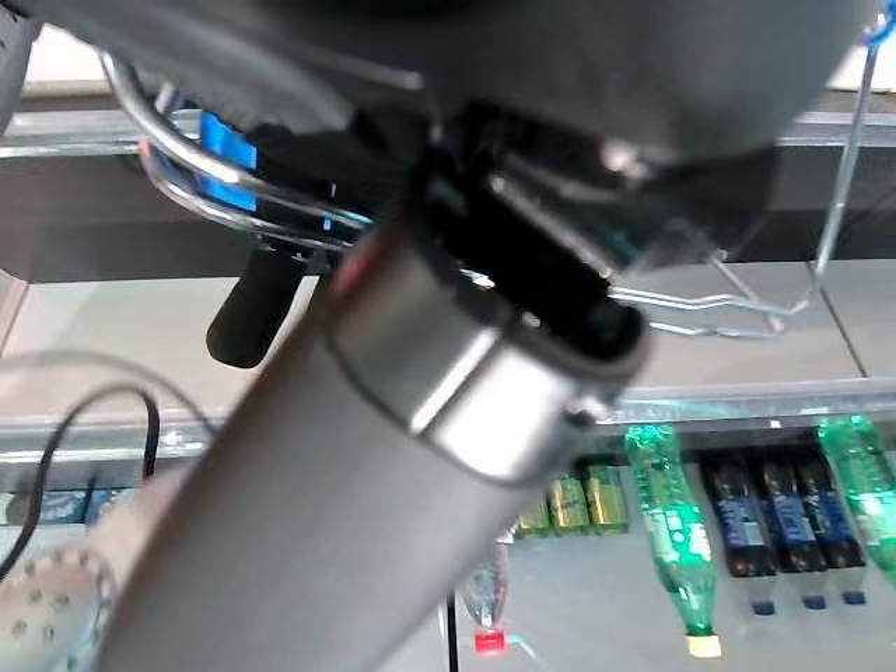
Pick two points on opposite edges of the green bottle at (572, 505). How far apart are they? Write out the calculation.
Actual span ≈ 5.7 cm
Opposite edges: (551, 509), (586, 503)
Apparent span = sqrt((586 - 551)^2 + (509 - 503)^2) = 36 px
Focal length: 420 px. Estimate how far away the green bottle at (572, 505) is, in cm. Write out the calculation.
Depth = focal length * actual span / apparent span = 420 * 5.7 / 36 = 66.5 cm
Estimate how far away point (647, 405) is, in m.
0.468
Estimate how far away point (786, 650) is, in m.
0.596
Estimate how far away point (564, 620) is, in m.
0.623
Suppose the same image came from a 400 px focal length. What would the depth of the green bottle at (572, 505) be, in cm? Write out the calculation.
Depth = focal length * actual span / apparent span = 400 * 5.7 / 36 = 63.3 cm
